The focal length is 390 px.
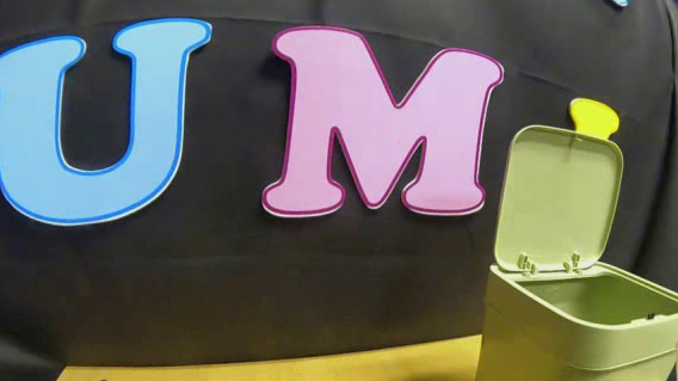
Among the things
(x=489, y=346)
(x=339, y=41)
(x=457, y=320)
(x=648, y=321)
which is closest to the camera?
(x=648, y=321)

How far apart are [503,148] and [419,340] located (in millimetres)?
425

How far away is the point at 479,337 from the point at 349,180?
1.563 ft

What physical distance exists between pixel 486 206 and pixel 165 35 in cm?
58.2

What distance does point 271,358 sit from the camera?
0.596 m

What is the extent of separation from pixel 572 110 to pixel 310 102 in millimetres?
507

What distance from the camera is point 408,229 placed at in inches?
23.52

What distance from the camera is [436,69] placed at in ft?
1.829

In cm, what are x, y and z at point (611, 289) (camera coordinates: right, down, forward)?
(36.3, 12.7, 39.8)

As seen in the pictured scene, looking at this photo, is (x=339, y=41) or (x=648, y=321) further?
(x=339, y=41)

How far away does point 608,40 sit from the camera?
2.123 ft

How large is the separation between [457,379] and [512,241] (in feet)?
1.048

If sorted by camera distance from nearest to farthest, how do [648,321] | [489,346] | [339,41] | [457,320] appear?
1. [648,321]
2. [489,346]
3. [339,41]
4. [457,320]

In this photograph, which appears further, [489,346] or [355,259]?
[355,259]

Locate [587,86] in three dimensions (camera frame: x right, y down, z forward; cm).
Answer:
(49.4, -27.9, 64.7)

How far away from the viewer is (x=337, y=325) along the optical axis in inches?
23.72

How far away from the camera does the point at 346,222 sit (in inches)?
22.43

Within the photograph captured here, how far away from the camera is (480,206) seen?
611mm

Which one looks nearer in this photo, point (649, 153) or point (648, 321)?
point (648, 321)

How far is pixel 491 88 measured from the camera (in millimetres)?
590

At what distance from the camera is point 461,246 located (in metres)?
0.615

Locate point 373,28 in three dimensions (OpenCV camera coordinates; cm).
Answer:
(4.5, -28.1, 52.7)

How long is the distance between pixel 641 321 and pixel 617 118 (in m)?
0.640
